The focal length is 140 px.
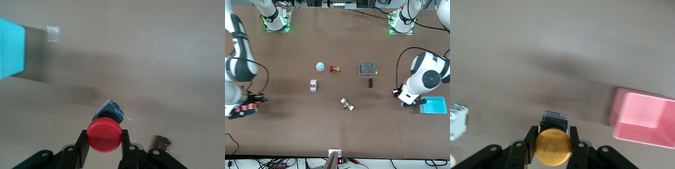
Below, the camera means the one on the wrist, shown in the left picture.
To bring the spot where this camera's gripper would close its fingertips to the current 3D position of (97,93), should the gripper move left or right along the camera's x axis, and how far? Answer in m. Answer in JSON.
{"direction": "left", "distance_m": 0.027}

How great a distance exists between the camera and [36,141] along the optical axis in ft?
1.133

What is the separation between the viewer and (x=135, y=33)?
273 millimetres

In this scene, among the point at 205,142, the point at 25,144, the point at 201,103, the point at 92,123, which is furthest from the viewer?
the point at 25,144

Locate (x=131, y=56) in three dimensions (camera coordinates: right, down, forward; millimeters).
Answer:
(36, -62, 285)

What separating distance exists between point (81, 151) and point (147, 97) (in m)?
0.212

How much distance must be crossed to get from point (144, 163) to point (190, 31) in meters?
0.267

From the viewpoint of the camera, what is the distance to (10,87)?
1.028ft

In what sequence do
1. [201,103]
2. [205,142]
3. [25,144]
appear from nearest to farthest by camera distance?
[201,103], [205,142], [25,144]

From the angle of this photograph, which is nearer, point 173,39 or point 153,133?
point 173,39

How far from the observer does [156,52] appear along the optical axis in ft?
0.921

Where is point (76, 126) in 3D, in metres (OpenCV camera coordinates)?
(-0.090, 0.097, 0.330)

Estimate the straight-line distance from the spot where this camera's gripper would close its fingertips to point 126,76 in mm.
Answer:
159

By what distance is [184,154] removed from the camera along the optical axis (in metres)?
0.335

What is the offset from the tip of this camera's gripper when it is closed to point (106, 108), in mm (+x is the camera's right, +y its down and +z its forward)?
(0, -31, 23)

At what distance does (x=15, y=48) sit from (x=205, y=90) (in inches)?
15.66

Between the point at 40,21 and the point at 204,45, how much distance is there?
1.101 ft

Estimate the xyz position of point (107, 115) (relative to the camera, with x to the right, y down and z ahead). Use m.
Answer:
(-0.009, 0.038, 0.178)

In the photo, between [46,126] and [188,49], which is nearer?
[188,49]

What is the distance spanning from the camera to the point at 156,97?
0.303 m

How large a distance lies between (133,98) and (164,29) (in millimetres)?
157

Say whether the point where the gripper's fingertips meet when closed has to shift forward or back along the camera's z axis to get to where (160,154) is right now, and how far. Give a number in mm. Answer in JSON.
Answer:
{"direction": "back", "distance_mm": 60}

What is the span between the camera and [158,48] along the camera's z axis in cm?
27.8

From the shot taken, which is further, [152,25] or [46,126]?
[46,126]

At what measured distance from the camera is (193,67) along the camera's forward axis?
284mm

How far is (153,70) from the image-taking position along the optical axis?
290mm

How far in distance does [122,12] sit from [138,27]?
43mm
